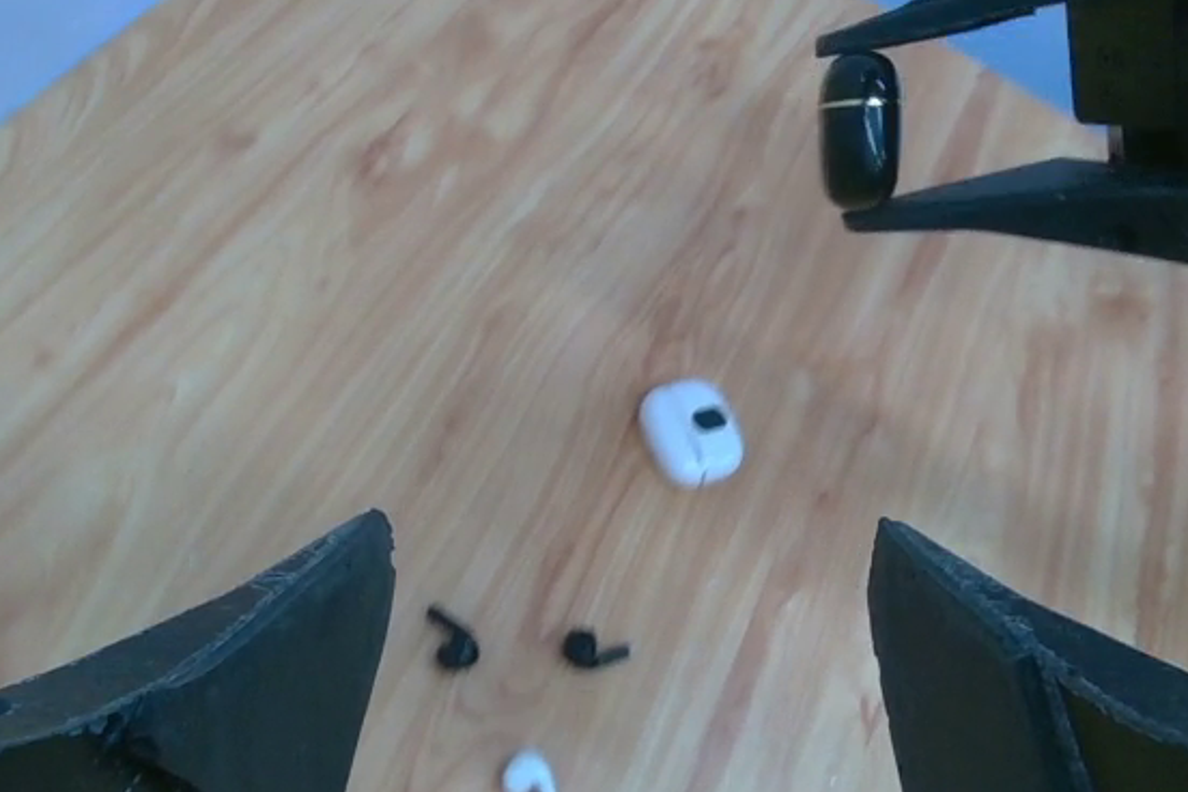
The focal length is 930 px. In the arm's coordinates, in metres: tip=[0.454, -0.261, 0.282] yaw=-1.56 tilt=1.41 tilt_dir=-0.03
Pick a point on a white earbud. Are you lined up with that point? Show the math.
White earbud: pixel (528, 778)
Going straight down, the gripper lands at: (468, 783)
Offset right in the picture: about 0.023 m
Offset up in the picture: about 0.002 m
Picture right, in the arm's axes = (cos(yaw), sin(yaw)) = (cos(-1.56), sin(-1.56)) = (0.011, -1.000)
Picture up, in the arm's axes = (-sin(yaw), cos(yaw)) = (1.000, 0.011)
Move = offset right * picture right + offset up * picture up = 0.023 * (0.011, -1.000) + 0.002 * (1.000, 0.011) = (0.002, -0.023) m
New position = tip + move = (0.454, -0.261) + (0.002, -0.023) = (0.456, -0.284) m
Length of the move = sqrt(0.002^2 + (-0.023)^2) = 0.023 m
Lined up (within 0.02 m)? 0.023 >= 0.02, so no
